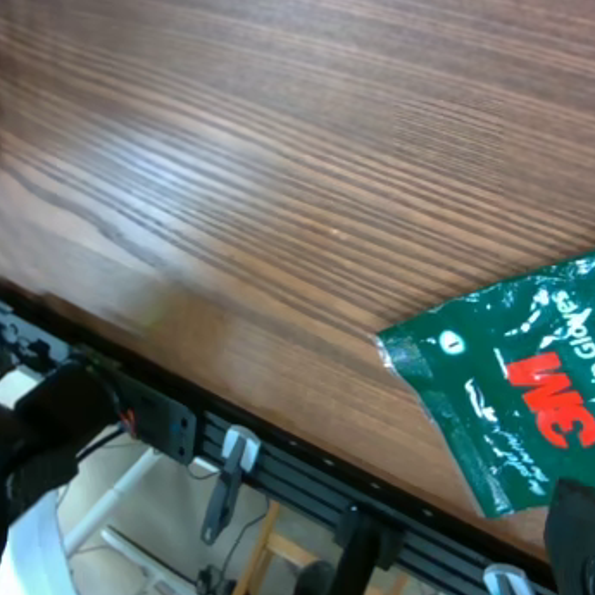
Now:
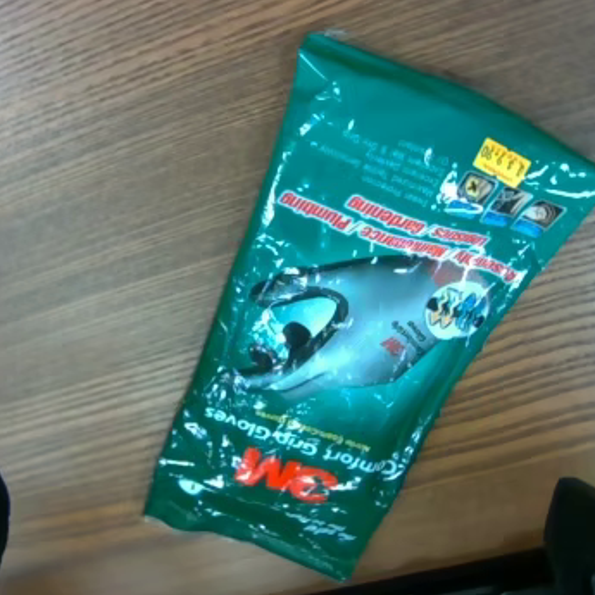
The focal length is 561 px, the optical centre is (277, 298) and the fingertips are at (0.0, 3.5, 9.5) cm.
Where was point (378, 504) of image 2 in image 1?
out of view
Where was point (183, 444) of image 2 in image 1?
[485, 303]
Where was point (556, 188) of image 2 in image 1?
out of view
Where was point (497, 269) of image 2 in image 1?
out of view
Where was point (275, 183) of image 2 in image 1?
out of view
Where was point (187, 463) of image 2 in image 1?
[469, 321]
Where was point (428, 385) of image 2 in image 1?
out of view
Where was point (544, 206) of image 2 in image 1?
out of view
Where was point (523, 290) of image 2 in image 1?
out of view
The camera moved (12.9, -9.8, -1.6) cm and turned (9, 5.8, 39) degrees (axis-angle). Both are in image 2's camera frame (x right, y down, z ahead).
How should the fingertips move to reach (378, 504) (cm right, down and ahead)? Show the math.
Same point in image 1: out of view, so can't triangulate
Depth by eye ≈ 32.6 cm
Right of the camera = (x − centre x) × depth / focal length = (378 − 277) × 32.6 / 561 = 5.9 cm
Down from the camera = (y − centre y) × depth / focal length = (504 − 298) × 32.6 / 561 = 12.0 cm
Offset = (right, down, depth) − fingertips = (5.9, 12.0, 32.6) − (0.0, 3.5, 9.5) = (5.9, 8.5, 23.1) cm
Is that point where the fingertips would close? no
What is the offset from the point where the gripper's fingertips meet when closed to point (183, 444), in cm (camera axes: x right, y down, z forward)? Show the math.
Same point in image 1: (485, 303)
Lens distortion: small
Without the rotation = (485, 303) rotated by (-9, -5.8, -39) degrees = (413, 274)
Parallax in x = 413 − 183 = 230 px
Pixels from centre = 413 − 277 = 136 px
Depth = (focal length × move right − pixels from centre × move ahead) / parallax = (561 × 12.9 − 136 × (-1.6)) / 230 = (7236.9 − (-217.6)) / 230 = 7454.5 / 230 = 32.4 cm
Right of the camera = (x − centre x) × depth / focal length = (183 − 277) × 32.4 / 561 = -5.4 cm
Down from the camera = (y − centre y) × depth / focal length = (444 − 298) × 32.4 / 561 = 8.4 cm
Offset = (right, down, depth) − fingertips = (-5.4, 8.4, 32.4) − (0.0, 3.5, 9.5) = (-5.4, 4.9, 22.9) cm
Is that point where the fingertips would close? no
